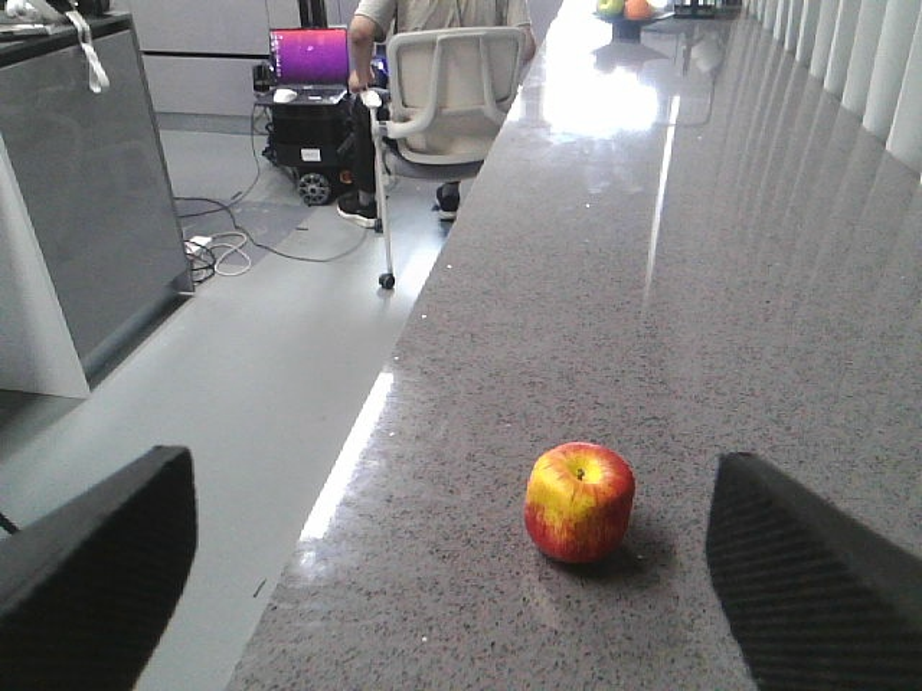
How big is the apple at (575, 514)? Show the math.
Actual span ≈ 7.7 cm
Endpoints: (567, 562), (589, 443)
Span in the image = √((589 − 567)² + (562 − 443)²) = 121 px
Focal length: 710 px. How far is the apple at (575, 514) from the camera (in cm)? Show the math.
Depth = focal length × actual span / span in the image = 710 × 7.7 / 121 = 45.2 cm
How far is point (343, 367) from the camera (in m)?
2.160
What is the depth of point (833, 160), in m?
1.163
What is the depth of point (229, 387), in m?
2.082
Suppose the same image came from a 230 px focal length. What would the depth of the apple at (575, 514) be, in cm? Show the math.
Depth = focal length × actual span / span in the image = 230 × 7.7 / 121 = 14.6 cm
